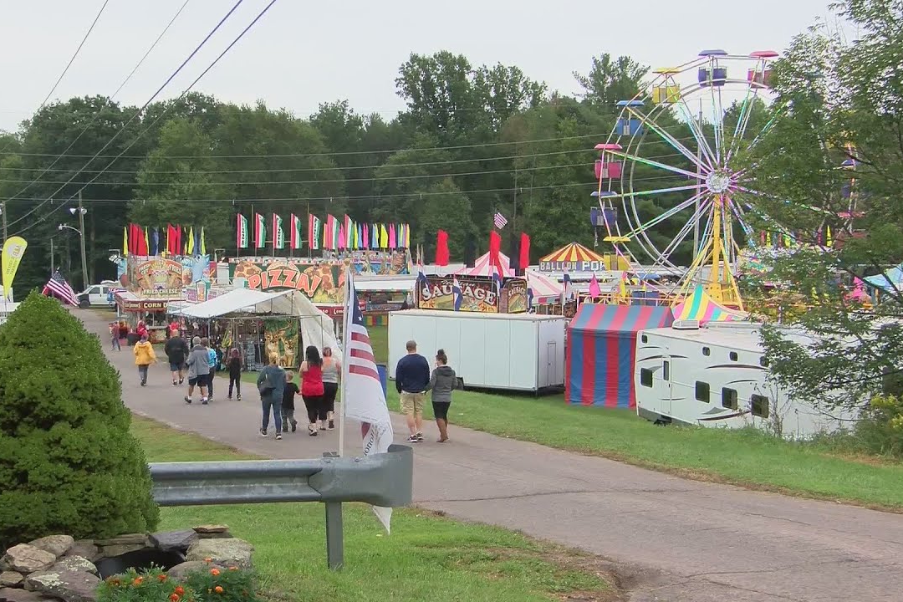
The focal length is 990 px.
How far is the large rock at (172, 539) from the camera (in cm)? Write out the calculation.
Opposite edges: (149, 542), (197, 536)
Physical size ≈ 26.9 cm
Apparent size = √((197 - 149)² + (542 - 536)²) = 48 px
Distance = focal length · physical size / apparent size = 990 · 26.9 / 48 = 554.8 cm
